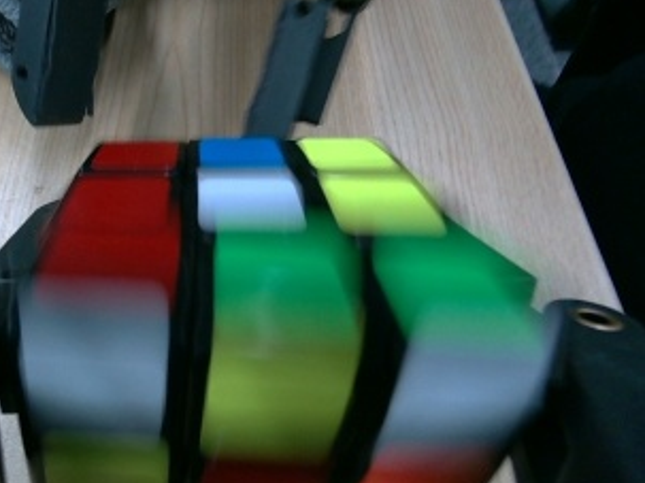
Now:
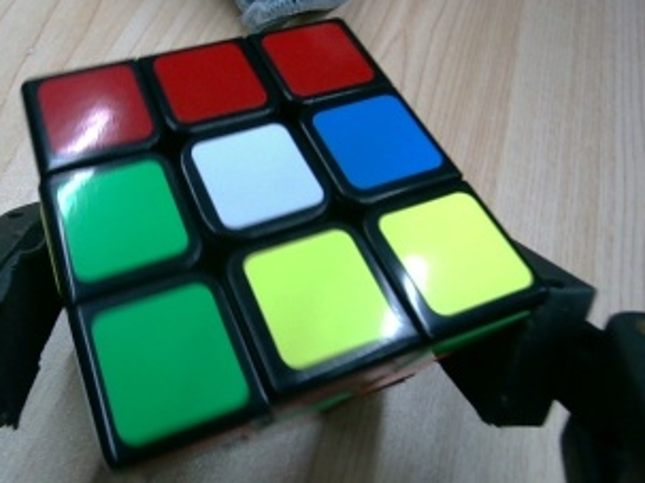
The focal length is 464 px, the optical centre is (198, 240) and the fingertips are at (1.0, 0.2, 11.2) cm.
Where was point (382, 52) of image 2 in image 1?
[158, 72]
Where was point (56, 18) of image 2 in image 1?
out of view
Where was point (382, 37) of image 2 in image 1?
[156, 57]
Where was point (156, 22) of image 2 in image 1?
out of view
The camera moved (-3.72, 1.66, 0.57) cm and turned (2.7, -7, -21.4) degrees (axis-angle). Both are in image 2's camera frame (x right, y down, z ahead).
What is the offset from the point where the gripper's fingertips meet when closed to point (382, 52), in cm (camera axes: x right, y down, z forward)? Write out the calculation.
Same point in image 1: (158, 72)
Lens distortion: small
Without the rotation = (158, 72) rotated by (-2.7, 7, 21.4) degrees = (273, 103)
Shift in x = 273 - 382 = -109 px
Pixels from centre = 273 - 198 = 75 px
Depth = (focal length * move right - pixels from centre * move ahead) / shift = (464 * (-3.72) - 75 * 0.57) / (-109) = (-1726.08 - 42.75) / (-109) = -1768.83 / (-109) = 16.2 cm
Right of the camera ~ 6.5 cm
Down from the camera ~ -6.7 cm
From the fingertips = (right, down, depth) - fingertips = (6.5, -6.7, 16.2) - (1.0, 0.2, 11.2) = (5.5, -6.9, 5.0) cm
If I closed now, would that point be between the fingertips? no
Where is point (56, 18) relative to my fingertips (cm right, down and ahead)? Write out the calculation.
Same point in image 1: out of view, so can't triangulate
Estimated depth ~ 16.6 cm
Right of the camera = (x - centre x) * depth / focal length = (56 - 198) * 16.6 / 464 = -5.1 cm
Down from the camera = (y - centre y) * depth / focal length = (18 - 240) * 16.6 / 464 = -7.9 cm
From the fingertips = (right, down, depth) - fingertips = (-5.1, -7.9, 16.6) - (1.0, 0.2, 11.2) = (-6.1, -8.1, 5.4) cm
If I closed now, would that point be between the fingertips? no
